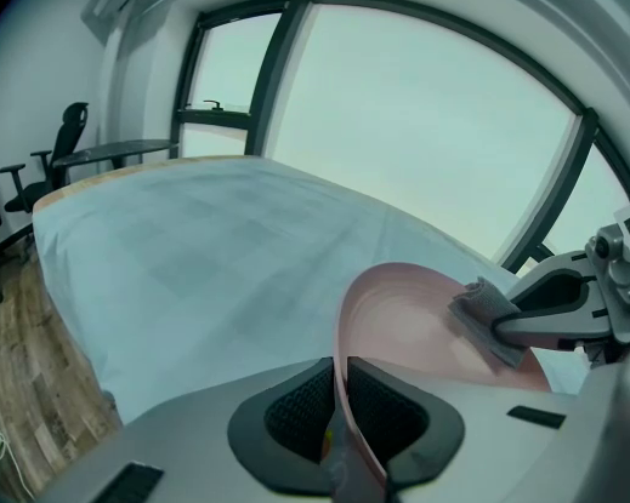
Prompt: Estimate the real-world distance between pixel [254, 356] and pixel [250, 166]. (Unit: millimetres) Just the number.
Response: 579

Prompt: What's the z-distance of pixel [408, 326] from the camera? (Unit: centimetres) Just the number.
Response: 14.5

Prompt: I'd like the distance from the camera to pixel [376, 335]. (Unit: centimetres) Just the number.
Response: 13.5

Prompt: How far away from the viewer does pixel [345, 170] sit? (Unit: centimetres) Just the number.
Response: 94.6

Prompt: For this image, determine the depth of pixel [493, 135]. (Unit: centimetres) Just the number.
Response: 55.4

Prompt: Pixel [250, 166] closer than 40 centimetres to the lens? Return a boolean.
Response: False

